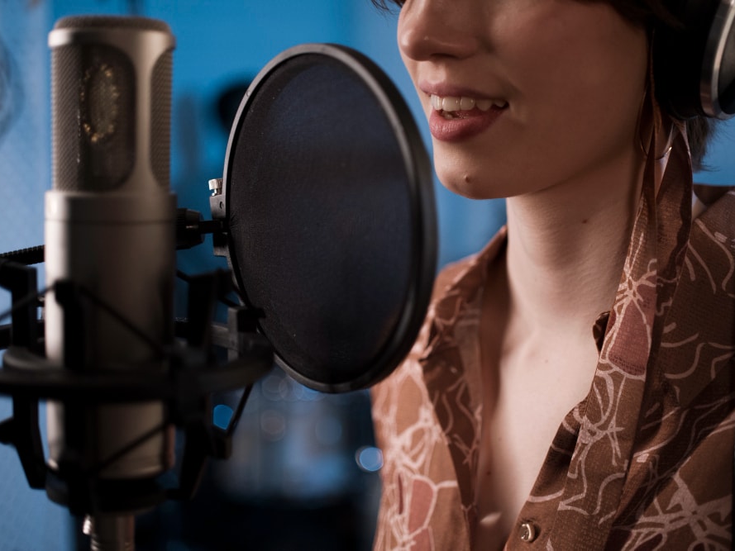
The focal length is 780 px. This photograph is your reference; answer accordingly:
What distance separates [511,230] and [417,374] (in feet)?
0.82

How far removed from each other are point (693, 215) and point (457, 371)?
1.23 feet

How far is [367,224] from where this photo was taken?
48cm

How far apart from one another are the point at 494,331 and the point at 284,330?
2.20 ft

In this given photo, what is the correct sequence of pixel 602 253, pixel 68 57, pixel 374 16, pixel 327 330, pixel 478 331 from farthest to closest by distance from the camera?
pixel 374 16 > pixel 478 331 > pixel 602 253 > pixel 327 330 > pixel 68 57

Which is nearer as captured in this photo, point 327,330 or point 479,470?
point 327,330

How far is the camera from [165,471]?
44 centimetres

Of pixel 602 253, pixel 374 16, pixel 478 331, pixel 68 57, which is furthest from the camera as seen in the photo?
pixel 374 16

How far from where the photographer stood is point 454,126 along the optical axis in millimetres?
822

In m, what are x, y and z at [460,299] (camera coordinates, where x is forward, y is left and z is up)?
(1.19, -0.14, -0.04)

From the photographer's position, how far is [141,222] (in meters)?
0.42

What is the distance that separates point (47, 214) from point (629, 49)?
0.63m

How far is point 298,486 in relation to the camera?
2.32 meters

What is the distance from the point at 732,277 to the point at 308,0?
5.98 ft

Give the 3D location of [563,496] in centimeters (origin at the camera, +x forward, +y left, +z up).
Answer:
(85, -21, -24)

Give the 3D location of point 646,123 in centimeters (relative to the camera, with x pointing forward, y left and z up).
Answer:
(89, -32, 17)

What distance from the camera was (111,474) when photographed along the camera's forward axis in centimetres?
42

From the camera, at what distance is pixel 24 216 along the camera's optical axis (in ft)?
5.99

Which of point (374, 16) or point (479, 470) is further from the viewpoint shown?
point (374, 16)

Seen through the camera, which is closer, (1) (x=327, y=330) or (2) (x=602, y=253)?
(1) (x=327, y=330)

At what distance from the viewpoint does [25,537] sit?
186cm

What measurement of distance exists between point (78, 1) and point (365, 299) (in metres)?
1.96

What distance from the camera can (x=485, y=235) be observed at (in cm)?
227
